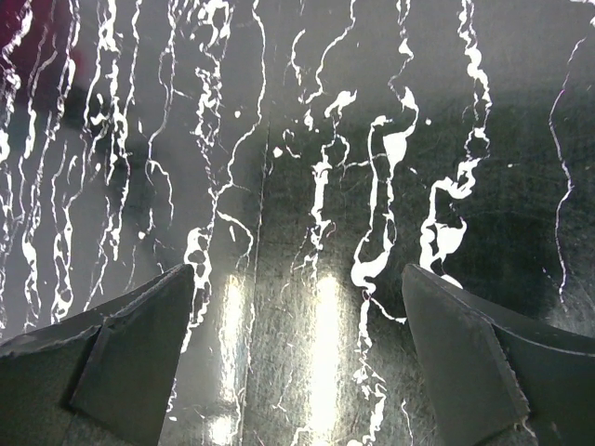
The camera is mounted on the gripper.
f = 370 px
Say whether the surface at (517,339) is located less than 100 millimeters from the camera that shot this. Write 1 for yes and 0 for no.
1
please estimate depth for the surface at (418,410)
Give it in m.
0.192
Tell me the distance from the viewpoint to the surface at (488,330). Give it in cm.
8.3
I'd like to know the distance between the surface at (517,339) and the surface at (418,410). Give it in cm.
14.0
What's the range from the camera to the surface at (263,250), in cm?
24.5
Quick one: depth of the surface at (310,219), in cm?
23.3
